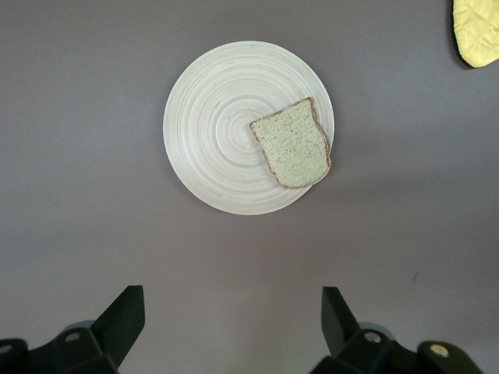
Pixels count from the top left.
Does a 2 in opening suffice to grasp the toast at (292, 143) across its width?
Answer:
no
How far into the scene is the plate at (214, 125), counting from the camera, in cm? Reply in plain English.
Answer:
The z-distance from the camera to the plate at (214, 125) is 56 cm.
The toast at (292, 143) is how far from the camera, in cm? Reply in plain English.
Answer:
From where the picture was taken, the toast at (292, 143) is about 53 cm away.
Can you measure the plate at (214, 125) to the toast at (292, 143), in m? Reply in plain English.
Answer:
The plate at (214, 125) and the toast at (292, 143) sit about 0.15 m from each other.
